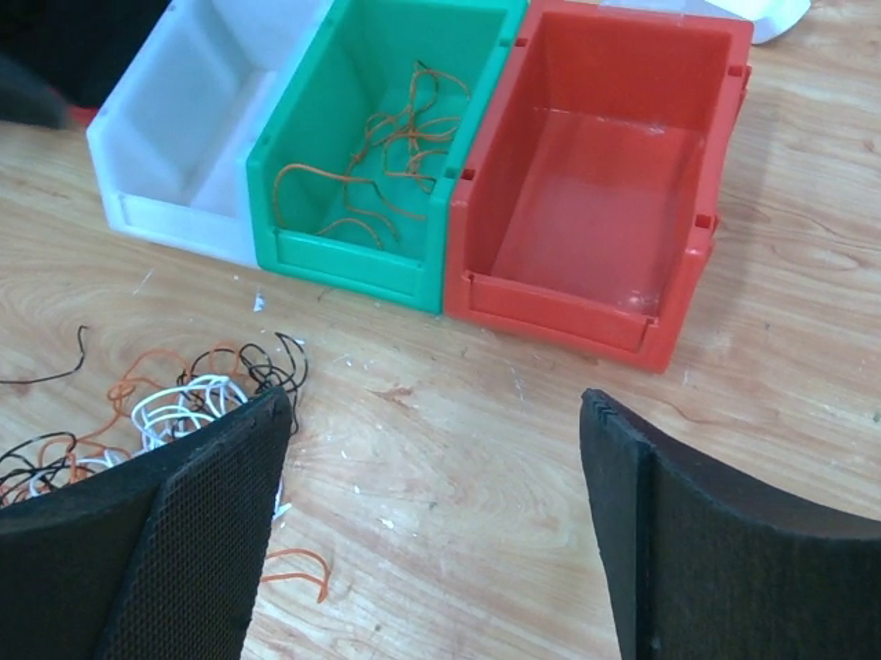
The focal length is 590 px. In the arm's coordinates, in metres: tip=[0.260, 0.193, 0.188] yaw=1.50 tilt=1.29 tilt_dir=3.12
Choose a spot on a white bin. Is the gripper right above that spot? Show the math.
White bin: at (183, 116)
Where the gripper would land: (509, 501)
Offset right in the image ≈ -0.215 m
Offset up in the image ≈ 0.261 m
Image right, in the arm's axes = (cos(yaw), sin(yaw)) = (cos(1.50), sin(1.50)) = (0.071, 0.997)
Image up, in the arm's axes = (-sin(yaw), cos(yaw)) = (-0.997, 0.071)
Move = offset right * image right + offset up * image up = -0.215 * (0.071, 0.997) + 0.261 * (-0.997, 0.071) = (-0.275, -0.196) m
New position = tip + move = (0.260, 0.193) + (-0.275, -0.196) = (-0.015, -0.003) m
Length of the move = sqrt((-0.275)^2 + (-0.196)^2) = 0.338 m
Lined up (within 0.02 m)? 0.338 >= 0.02, so no
